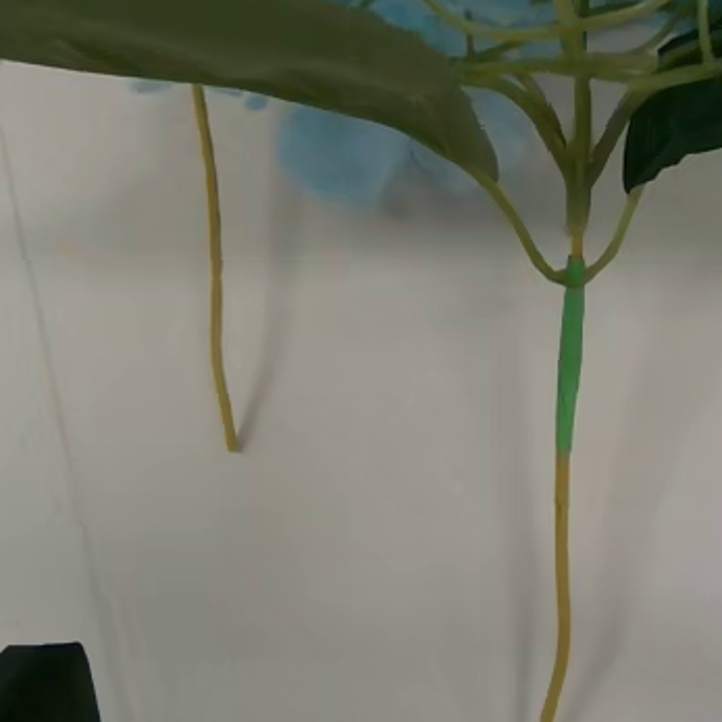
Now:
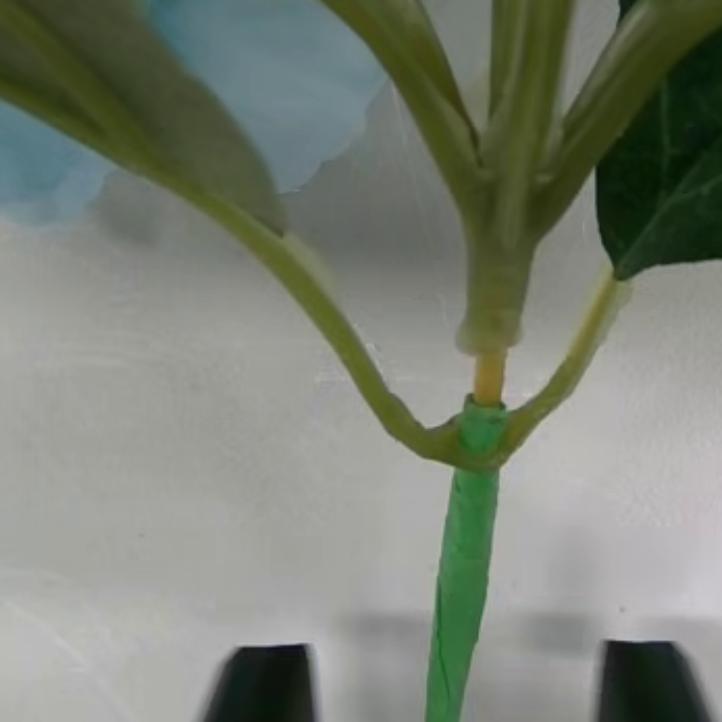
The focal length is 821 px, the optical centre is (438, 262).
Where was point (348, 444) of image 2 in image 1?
[513, 327]
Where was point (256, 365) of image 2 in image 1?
[463, 284]
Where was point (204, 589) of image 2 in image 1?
[431, 418]
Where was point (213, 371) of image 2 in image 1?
[440, 288]
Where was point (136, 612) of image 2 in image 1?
[391, 434]
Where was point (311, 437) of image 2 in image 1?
[493, 324]
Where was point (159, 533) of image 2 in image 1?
[406, 385]
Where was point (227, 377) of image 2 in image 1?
[447, 291]
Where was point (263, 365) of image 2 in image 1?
[467, 284]
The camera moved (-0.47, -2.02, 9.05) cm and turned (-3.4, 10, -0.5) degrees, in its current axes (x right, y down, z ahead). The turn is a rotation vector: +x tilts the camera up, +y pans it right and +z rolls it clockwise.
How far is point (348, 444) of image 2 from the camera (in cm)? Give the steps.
Same point in image 1: (513, 327)
Lens distortion: small
Without the rotation = (513, 327) rotated by (3.4, -10, 0.5) degrees = (369, 278)
Parallax in y = 278 - 444 = -166 px
Pixels from centre = 278 - 262 = 16 px
Depth = (focal length · move down - pixels from centre · move ahead) / parallax = (821 · (-2.02) - 16 · 9.05) / (-166) = (-1658.42 - 144.8) / (-166) = -1803.22 / (-166) = 10.9 cm
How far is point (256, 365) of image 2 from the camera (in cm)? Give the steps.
Same point in image 1: (463, 284)
Lens distortion: small
Without the rotation = (463, 284) rotated by (3.4, -10, 0.5) degrees = (319, 235)
Parallax in y = 235 - 365 = -130 px
Pixels from centre = 235 - 262 = -27 px
Depth = (focal length · move down - pixels from centre · move ahead) / parallax = (821 · (-2.02) - (-27) · 9.05) / (-130) = (-1658.42 - (-244.35)) / (-130) = -1414.07 / (-130) = 10.9 cm
